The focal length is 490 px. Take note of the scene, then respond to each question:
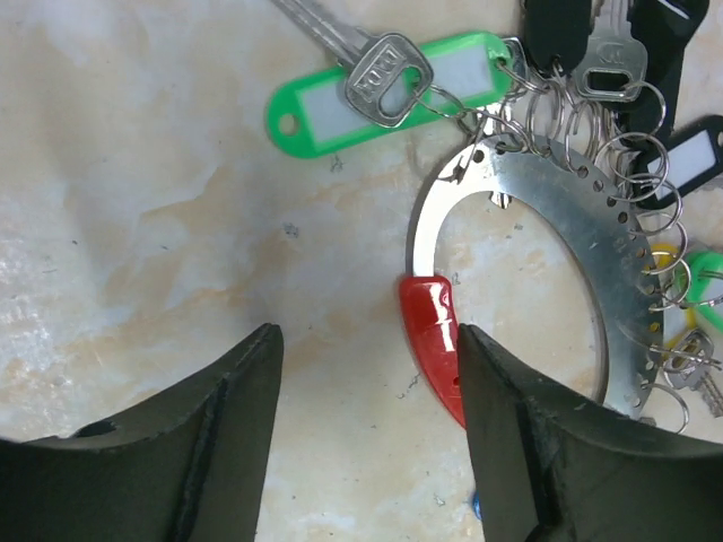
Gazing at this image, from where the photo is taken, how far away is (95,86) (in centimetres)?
12.8

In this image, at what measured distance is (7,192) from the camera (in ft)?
0.42

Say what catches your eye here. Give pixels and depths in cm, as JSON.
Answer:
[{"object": "green-tagged key", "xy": [380, 86], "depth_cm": 14.5}]

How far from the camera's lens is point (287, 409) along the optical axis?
0.16 meters

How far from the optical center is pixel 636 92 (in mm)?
159

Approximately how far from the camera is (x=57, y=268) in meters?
0.14

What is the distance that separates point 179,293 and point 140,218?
0.079 ft

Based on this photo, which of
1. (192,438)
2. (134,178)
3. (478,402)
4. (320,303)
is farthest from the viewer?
(320,303)

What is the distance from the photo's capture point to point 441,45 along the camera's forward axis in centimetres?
14.5

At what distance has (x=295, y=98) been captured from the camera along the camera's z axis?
0.14 m

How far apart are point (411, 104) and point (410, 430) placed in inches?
4.40

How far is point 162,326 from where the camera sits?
14.6 cm

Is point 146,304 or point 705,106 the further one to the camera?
point 705,106

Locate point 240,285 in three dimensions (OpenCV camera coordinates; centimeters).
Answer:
(-3.7, 0.4, 14.9)

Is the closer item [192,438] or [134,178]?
[192,438]

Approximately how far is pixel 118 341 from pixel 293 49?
99 mm

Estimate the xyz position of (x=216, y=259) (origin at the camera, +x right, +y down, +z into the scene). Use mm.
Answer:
(-43, -4, 146)
